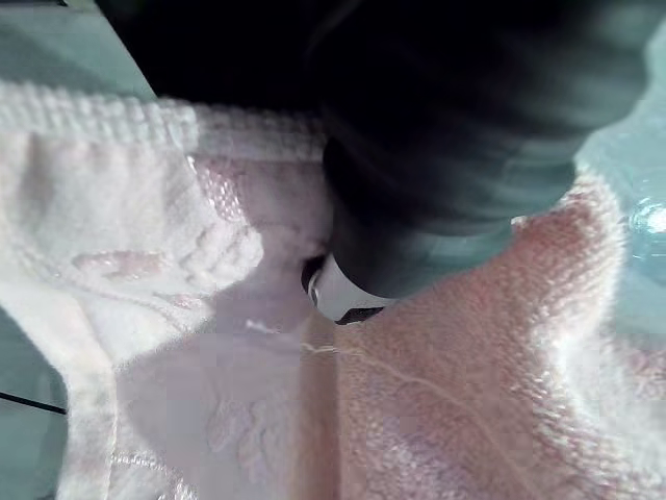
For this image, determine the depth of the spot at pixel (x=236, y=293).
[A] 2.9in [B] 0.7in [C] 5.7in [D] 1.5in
[C] 5.7in
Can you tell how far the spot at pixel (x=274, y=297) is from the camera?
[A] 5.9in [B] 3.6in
[A] 5.9in
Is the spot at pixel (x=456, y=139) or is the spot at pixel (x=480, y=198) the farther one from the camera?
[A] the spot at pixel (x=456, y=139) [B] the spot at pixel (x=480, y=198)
[B] the spot at pixel (x=480, y=198)
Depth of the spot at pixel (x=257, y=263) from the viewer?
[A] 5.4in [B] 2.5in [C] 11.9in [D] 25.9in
[A] 5.4in
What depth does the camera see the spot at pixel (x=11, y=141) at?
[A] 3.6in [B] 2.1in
[A] 3.6in
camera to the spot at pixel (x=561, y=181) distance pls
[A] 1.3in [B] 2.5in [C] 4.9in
[B] 2.5in
